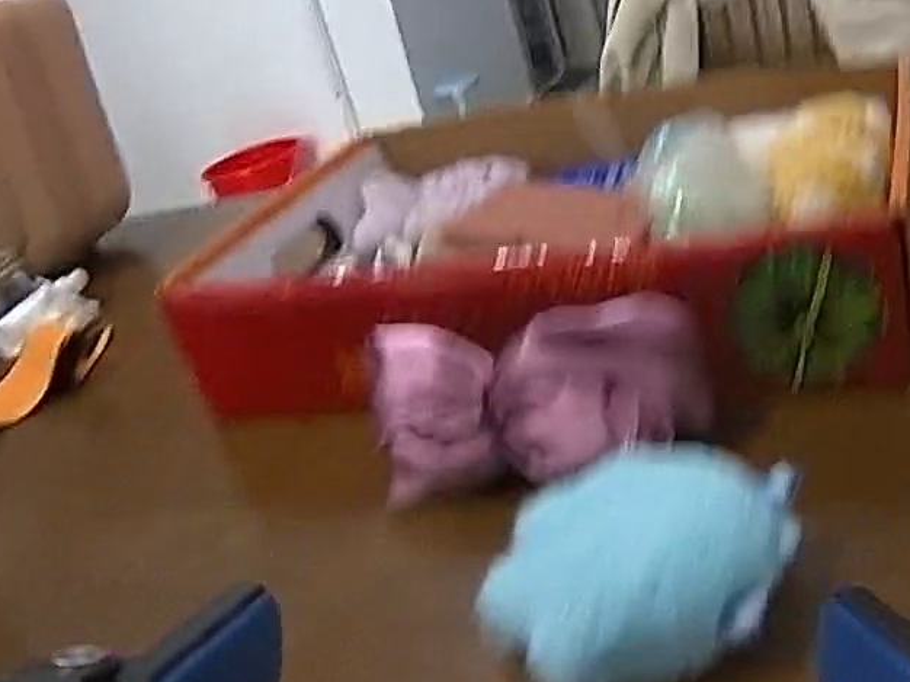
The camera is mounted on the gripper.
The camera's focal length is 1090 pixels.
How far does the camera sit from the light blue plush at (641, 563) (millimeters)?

From where the picture was taken, the light blue plush at (641, 563) is about 283 mm away.

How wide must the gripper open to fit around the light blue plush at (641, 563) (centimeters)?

The light blue plush at (641, 563) measures 9.6 cm across.

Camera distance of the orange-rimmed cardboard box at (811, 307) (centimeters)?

The orange-rimmed cardboard box at (811, 307) is at a depth of 37.8 cm.

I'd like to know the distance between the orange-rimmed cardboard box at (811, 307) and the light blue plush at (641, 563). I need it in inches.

Measured in 3D, the distance from the orange-rimmed cardboard box at (811, 307) to the light blue plush at (641, 563) is 5.4 in.

